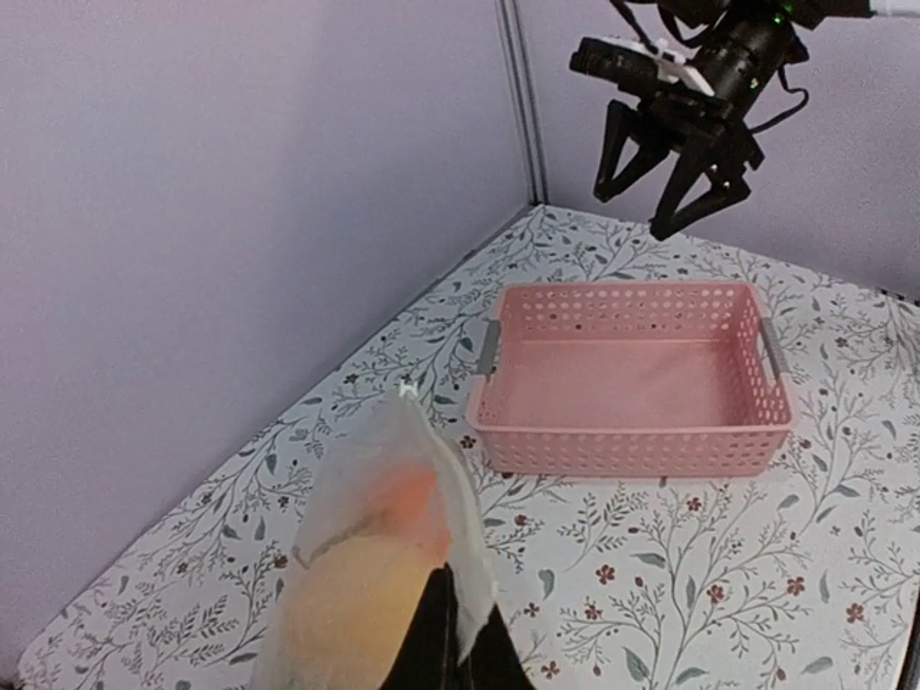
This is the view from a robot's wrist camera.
How far apart are the fingertips and the green leaf at (637, 667)? Answer in a sentence.
Answer: From the fingertips, the distance to the green leaf at (637, 667) comes to 31.6 centimeters.
